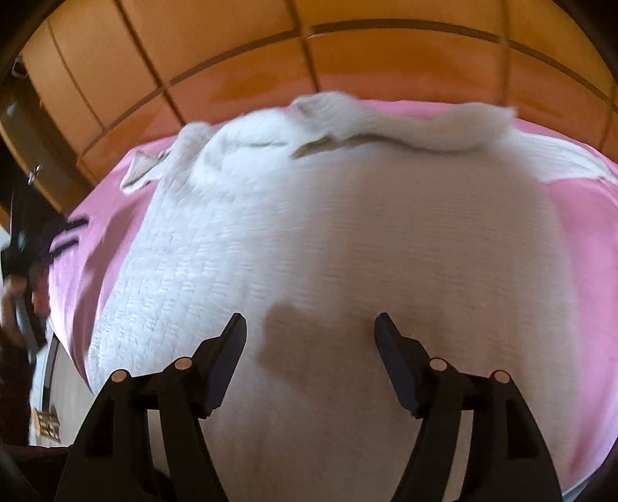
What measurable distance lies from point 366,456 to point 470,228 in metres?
0.179

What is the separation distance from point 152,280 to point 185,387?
6.71 inches

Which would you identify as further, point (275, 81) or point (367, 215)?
point (275, 81)

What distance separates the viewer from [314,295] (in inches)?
6.08

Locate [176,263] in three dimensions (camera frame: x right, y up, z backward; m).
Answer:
(-0.123, -0.006, -0.196)

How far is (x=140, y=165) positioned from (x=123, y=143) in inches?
12.36

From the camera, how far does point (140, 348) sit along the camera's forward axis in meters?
0.155

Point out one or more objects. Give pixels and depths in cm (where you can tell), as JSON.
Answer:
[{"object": "pink sheet", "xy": [579, 247]}, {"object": "sleeve", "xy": [444, 128], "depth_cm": 21.7}, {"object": "white knitted garment", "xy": [317, 232], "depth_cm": 18.3}]

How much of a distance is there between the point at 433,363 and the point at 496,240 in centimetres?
14.1

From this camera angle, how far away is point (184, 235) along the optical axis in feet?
0.702

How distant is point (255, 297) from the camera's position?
0.162 meters

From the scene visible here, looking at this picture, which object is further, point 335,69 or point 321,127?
point 335,69

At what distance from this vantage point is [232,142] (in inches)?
11.21

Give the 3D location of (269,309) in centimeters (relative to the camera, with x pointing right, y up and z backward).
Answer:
(-2.7, -3.5, -15.5)

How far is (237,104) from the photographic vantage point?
1.363ft

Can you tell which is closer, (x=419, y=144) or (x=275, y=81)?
(x=419, y=144)

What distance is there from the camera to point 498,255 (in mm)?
141

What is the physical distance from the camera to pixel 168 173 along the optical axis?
29.3 cm
